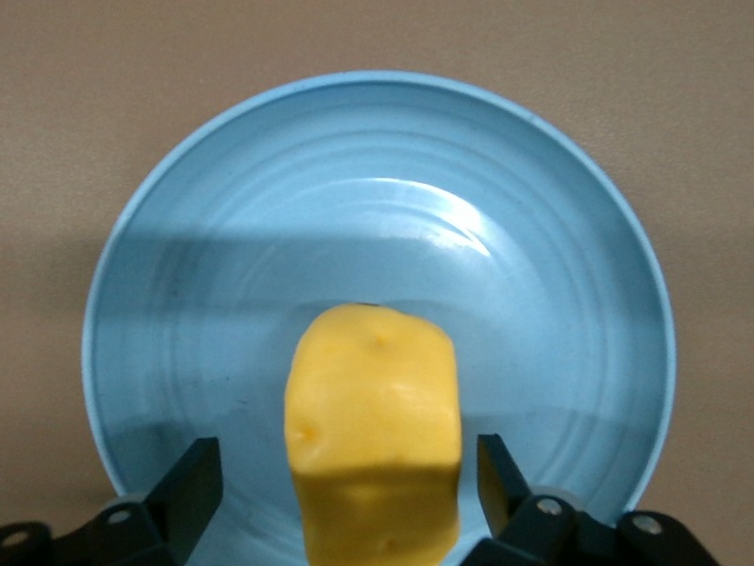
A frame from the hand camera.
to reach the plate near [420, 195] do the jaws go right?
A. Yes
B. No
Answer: A
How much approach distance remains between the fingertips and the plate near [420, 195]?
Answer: 6mm.
